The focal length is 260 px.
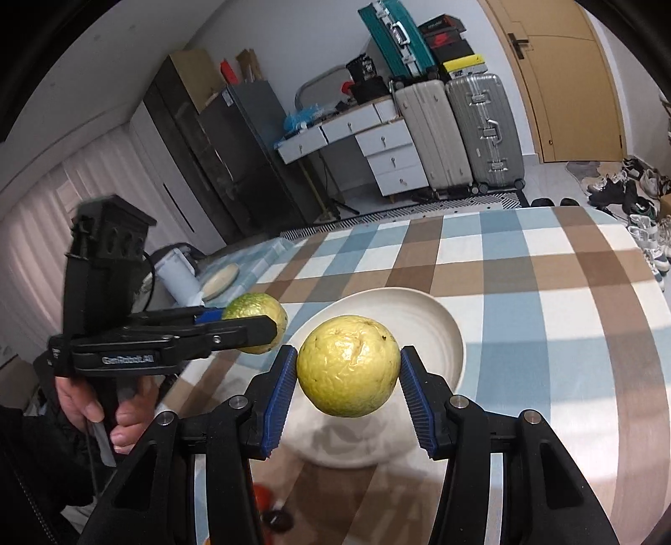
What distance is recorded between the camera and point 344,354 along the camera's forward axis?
101 mm

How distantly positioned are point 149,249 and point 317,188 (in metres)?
2.35

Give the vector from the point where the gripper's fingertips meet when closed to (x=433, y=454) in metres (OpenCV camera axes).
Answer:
(0.023, 0.010, -0.071)

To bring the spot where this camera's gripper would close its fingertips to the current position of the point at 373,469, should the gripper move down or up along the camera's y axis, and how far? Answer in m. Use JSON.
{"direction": "down", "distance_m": 0.105}

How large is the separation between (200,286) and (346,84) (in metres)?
1.68

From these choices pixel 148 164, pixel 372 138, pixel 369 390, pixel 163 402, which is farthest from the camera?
pixel 148 164

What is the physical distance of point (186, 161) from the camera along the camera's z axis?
2.14 metres

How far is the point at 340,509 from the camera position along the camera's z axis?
14.6 cm

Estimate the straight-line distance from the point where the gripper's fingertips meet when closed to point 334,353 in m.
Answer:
0.03

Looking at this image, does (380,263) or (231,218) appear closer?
(380,263)

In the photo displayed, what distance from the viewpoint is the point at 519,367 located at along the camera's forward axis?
175mm

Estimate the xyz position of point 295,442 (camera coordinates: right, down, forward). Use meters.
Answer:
(-0.044, 0.131, 0.191)

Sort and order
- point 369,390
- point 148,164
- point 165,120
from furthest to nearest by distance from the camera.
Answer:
point 148,164 > point 165,120 > point 369,390

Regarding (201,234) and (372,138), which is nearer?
(372,138)

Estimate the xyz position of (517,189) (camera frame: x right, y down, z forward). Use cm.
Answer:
(105.6, -62.7, 125.0)

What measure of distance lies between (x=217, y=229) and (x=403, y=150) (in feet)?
7.66

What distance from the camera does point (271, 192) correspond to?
2.00 metres

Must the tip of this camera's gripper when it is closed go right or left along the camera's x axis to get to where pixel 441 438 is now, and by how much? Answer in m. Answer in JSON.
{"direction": "right", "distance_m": 0.025}

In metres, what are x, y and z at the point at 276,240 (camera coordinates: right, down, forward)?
(-0.292, -0.204, 1.021)

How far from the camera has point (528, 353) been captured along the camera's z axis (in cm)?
18.0

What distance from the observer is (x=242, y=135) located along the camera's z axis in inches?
65.64

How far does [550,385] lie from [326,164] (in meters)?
2.28

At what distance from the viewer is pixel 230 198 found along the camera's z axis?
2318 millimetres

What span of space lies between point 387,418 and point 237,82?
2.67m

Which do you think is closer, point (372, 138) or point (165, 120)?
point (372, 138)

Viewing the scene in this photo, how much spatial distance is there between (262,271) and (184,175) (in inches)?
95.25

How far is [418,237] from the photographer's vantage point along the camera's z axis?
40.4cm
